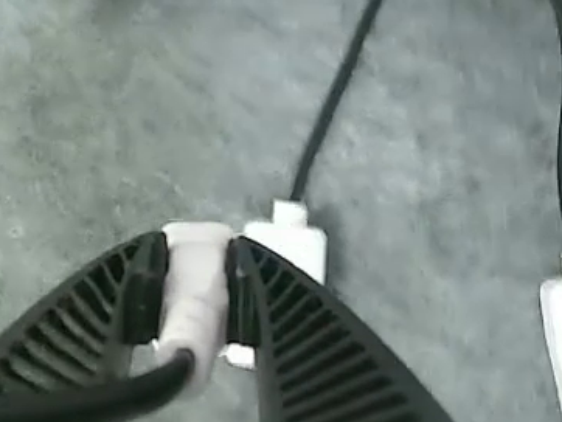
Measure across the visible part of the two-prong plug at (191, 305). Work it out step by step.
Real size ~ 1.1 cm
Edges: (163, 302), (228, 309)
Size in the image = sqrt((228 - 163)**2 + (309 - 302)**2) = 65 px
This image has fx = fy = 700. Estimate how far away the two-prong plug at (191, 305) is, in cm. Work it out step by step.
Distance from the camera = focal length * real size / size in the image = 700 * 1.1 / 65 = 11.8 cm
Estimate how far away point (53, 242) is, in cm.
27.3
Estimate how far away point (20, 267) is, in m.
0.275
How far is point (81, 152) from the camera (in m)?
0.273
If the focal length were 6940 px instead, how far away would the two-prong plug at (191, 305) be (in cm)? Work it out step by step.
Distance from the camera = focal length * real size / size in the image = 6940 * 1.1 / 65 = 117.4 cm
